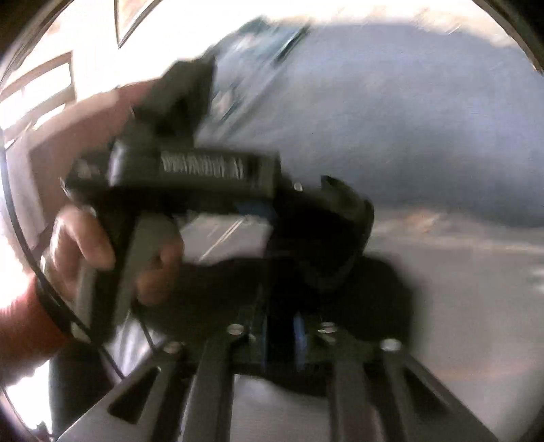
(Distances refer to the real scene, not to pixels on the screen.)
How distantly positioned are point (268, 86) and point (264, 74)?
41mm

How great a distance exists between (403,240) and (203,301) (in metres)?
0.291

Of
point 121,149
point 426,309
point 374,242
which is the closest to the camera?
point 121,149

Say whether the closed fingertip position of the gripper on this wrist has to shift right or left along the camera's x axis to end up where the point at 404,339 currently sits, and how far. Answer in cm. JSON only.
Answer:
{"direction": "right", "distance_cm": 12.2}

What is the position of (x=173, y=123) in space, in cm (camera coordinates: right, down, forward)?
(-6.3, -6.7, 10.4)

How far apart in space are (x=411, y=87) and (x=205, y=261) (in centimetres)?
51.6

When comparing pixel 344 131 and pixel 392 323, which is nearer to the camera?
pixel 392 323

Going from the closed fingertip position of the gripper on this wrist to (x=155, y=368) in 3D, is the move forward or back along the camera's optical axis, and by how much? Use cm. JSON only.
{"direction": "back", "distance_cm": 7.2}

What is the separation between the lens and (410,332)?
0.158 m

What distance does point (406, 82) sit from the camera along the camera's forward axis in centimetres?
27.3

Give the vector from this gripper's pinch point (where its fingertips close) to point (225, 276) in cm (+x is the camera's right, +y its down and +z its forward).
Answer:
(-7.3, 2.4, 16.0)

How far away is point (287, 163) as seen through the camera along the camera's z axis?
45.8 cm

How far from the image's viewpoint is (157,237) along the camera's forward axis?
4.65 inches

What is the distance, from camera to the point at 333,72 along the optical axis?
33.9cm

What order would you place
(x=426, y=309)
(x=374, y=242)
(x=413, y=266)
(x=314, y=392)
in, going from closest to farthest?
(x=314, y=392)
(x=426, y=309)
(x=413, y=266)
(x=374, y=242)

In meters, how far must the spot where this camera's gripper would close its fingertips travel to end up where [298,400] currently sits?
0.114

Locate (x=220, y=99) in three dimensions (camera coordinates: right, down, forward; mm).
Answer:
(-158, -383, 494)

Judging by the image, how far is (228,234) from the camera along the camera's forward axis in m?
0.393

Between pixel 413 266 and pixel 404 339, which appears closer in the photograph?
pixel 404 339

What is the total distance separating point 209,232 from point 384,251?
0.333 meters

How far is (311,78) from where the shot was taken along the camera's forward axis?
366 millimetres

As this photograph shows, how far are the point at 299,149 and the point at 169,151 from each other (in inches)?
15.38

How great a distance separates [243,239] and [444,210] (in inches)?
15.64

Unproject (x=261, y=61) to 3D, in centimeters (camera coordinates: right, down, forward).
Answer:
(-3.7, -44.2, 40.0)

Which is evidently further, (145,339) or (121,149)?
(145,339)

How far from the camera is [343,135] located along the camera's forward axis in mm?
378

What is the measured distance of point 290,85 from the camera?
39.4cm
